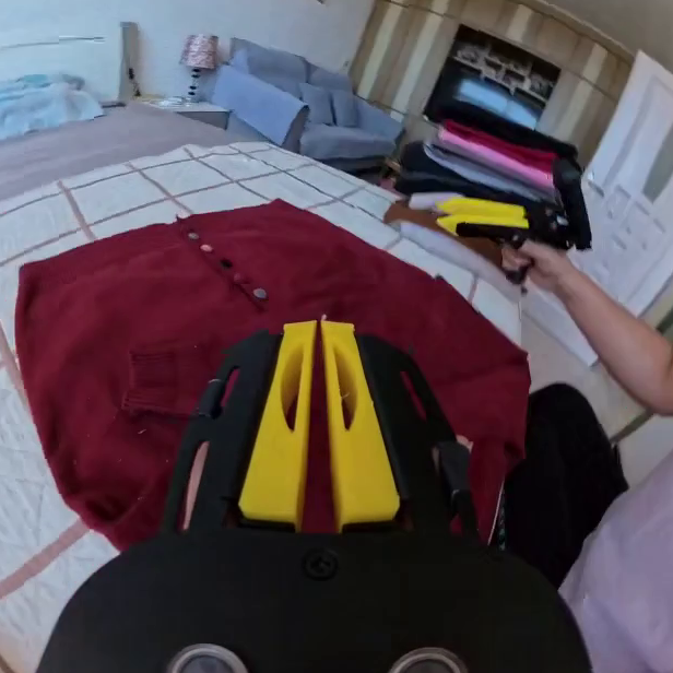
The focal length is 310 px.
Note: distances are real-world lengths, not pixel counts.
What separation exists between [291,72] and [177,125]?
193.1 cm

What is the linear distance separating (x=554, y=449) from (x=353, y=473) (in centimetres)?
60.4

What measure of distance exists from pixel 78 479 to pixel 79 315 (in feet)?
0.65

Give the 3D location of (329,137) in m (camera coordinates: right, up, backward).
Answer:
(-0.031, 1.604, -2.168)

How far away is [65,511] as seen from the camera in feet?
0.53

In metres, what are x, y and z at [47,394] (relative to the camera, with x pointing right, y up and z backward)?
(-0.274, -0.058, -0.207)

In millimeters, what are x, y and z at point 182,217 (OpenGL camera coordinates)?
(-279, 218, -492)

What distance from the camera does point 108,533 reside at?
0.488 ft

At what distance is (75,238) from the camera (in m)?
0.38

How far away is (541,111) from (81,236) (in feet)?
14.53

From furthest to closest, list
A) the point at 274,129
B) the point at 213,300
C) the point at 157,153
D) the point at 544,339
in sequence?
the point at 544,339
the point at 274,129
the point at 157,153
the point at 213,300

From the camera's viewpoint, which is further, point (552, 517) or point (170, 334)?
point (552, 517)

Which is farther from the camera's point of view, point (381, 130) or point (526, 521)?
point (381, 130)

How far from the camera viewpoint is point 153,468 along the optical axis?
21.3cm

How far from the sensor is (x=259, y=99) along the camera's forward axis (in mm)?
1683

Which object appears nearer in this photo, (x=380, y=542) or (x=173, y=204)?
(x=380, y=542)

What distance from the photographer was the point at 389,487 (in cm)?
6.8

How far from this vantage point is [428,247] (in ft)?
2.37

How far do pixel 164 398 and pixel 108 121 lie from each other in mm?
1463

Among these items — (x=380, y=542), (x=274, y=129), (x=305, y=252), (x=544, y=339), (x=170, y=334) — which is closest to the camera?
(x=380, y=542)

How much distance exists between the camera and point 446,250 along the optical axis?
0.71 meters

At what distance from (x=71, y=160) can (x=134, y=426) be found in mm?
891

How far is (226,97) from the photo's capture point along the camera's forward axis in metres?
1.78
